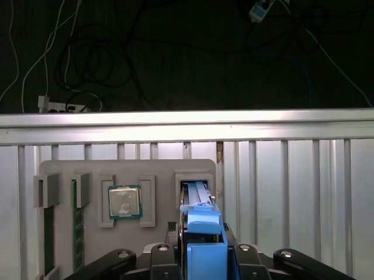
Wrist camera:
| nearer item, the spot at <202, 10> vs the spot at <303, 172> | the spot at <303, 172> |
| the spot at <155, 93> distance to camera | 44 inches |
| depth at the grey tray @ <157, 175> | 11 inches |
| the CPU @ <124, 202> distance from lens | 10 inches |
| the spot at <107, 43> depth from viewpoint | 44 inches |
| range the grey tray @ <157, 175> to the CPU @ <124, 202> | 2 inches |
